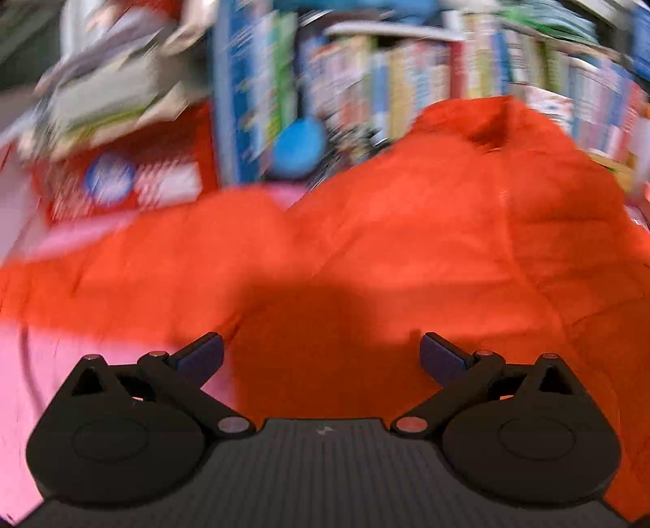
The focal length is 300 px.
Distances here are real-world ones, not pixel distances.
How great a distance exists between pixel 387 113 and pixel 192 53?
0.294 metres

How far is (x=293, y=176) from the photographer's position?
0.386 metres

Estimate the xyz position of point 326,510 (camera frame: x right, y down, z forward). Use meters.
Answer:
(0.000, 0.039, 0.036)

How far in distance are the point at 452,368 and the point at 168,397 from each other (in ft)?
0.312

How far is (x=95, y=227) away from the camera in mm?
355

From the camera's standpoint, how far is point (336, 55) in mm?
343

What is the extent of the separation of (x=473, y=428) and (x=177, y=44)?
1.431ft

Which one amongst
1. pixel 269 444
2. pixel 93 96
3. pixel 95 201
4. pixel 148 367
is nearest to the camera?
pixel 269 444

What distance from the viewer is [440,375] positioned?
110 mm

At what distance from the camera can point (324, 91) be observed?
37.0 centimetres

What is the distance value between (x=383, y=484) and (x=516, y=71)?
1.993 feet

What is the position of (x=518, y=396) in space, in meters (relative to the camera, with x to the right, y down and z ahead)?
(0.050, 0.034, 0.060)

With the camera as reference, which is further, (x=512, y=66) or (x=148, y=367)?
(x=512, y=66)

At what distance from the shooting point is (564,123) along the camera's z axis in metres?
0.368

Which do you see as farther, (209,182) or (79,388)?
(209,182)

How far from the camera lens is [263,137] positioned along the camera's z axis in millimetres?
375

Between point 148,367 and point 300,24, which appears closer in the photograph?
point 148,367

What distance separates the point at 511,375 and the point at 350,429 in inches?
2.19

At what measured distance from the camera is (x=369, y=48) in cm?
34.7

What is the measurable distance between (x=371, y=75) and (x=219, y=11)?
0.757 ft

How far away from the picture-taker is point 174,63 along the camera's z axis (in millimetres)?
281

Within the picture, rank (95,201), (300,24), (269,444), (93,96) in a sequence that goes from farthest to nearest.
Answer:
(95,201), (300,24), (93,96), (269,444)

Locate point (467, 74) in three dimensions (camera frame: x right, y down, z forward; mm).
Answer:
(240, -313, 391)
